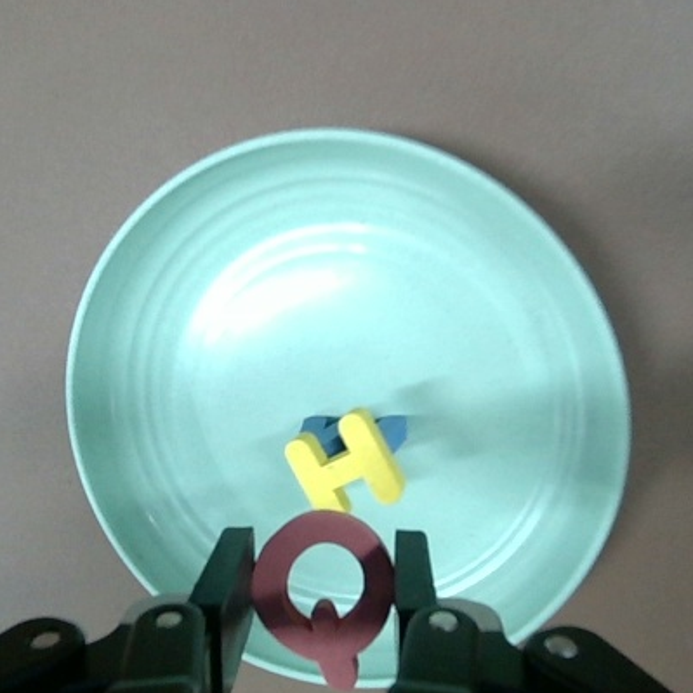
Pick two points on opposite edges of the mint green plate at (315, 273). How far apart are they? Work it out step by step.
Actual span ≈ 19.3 cm
Opposite edges: (71, 336), (627, 411)
Span in the image = √((627 - 71)² + (411 - 336)²) = 561 px
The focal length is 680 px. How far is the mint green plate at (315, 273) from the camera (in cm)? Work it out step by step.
Depth = focal length · actual span / span in the image = 680 · 19.3 / 561 = 23.4 cm
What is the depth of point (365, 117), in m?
0.24
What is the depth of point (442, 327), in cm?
24.1
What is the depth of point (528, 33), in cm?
22.2
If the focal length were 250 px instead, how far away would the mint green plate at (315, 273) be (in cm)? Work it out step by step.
Depth = focal length · actual span / span in the image = 250 · 19.3 / 561 = 8.6 cm
